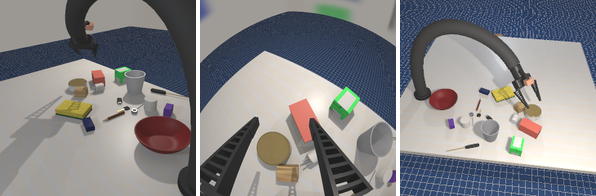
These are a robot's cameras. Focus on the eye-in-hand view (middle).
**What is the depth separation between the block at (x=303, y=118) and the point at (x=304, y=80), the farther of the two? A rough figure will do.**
About 11 cm.

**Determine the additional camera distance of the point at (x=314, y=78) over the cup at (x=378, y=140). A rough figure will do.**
About 15 cm.

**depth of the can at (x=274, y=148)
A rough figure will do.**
About 19 cm.

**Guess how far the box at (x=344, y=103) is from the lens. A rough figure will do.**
About 22 cm.

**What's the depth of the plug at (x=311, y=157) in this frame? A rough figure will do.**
About 18 cm.

